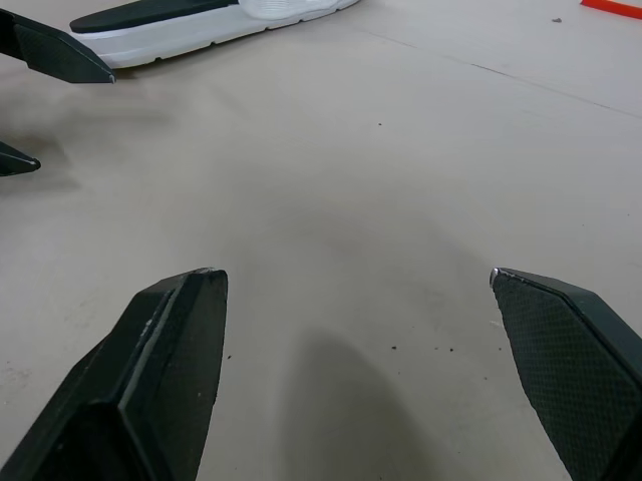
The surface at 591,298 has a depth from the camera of 7.3 centimeters.
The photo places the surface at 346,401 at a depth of 10.2 centimeters.
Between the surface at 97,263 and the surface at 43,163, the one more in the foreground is the surface at 97,263.
